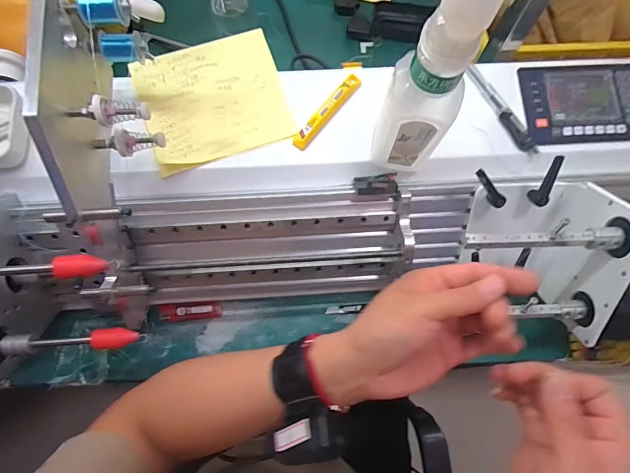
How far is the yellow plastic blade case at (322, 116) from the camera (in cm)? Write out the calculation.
Opposite edges: (358, 76), (295, 147)
True size ≈ 10.1 cm
Size in pixels = √((358 - 295)² + (147 - 76)²) = 95 px
Focal length ≈ 380 px
Depth = focal length · true size / size in pixels = 380 · 10.1 / 95 = 40.4 cm
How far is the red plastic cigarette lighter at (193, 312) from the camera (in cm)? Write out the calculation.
Opposite edges: (158, 313), (222, 311)
True size ≈ 8.3 cm
Size in pixels = √((222 - 158)² + (313 - 311)²) = 64 px
Depth = focal length · true size / size in pixels = 380 · 8.3 / 64 = 49.3 cm
